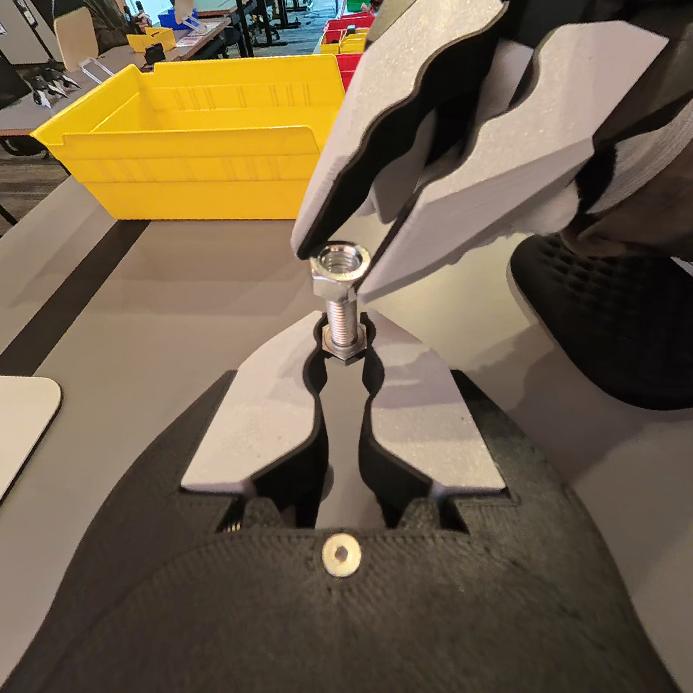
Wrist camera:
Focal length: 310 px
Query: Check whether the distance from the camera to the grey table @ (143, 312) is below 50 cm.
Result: yes
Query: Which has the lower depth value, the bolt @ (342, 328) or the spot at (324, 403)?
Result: The bolt @ (342, 328).
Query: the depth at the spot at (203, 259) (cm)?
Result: 33.8 cm or so.
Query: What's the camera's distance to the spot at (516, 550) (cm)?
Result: It's 5.4 cm away.
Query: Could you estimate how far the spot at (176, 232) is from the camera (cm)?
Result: Its depth is about 36.8 cm.
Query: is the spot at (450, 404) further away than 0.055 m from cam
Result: yes
